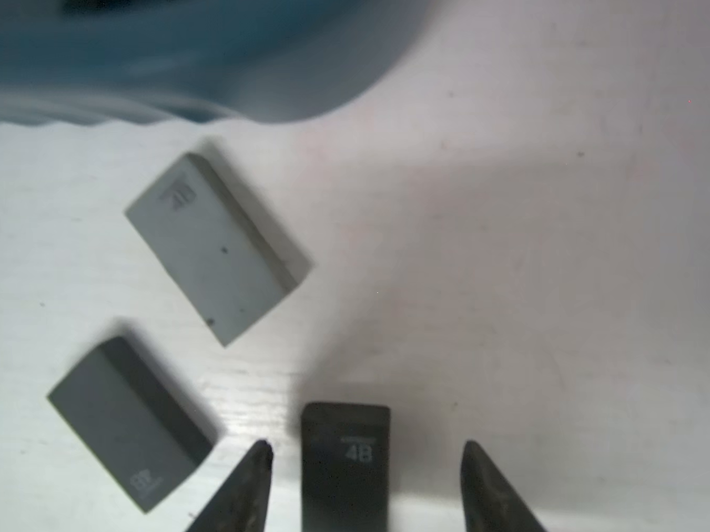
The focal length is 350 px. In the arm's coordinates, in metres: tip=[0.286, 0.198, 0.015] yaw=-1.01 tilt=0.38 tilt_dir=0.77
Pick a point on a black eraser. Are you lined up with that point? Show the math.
Black eraser: at (344, 431)
Going straight down, the gripper lands at: (363, 458)
Error right in the image ≈ -0.004 m
Error up in the image ≈ 0.006 m
Image right, in the arm's axes = (cos(yaw), sin(yaw)) = (cos(-1.01), sin(-1.01)) = (0.532, -0.847)
Image up, in the arm's axes = (-sin(yaw), cos(yaw)) = (0.847, 0.532)
Move = error right × image right + error up × image up = -0.004 × (0.532, -0.847) + 0.006 × (0.847, 0.532) = (0.003, 0.007) m
New position = tip + move = (0.286, 0.198) + (0.003, 0.007) = (0.289, 0.205) m
Length of the move = √(0.003² + 0.007²) = 0.008 m
Lined up (within 0.02 m)? 0.008 < 0.02, so yes
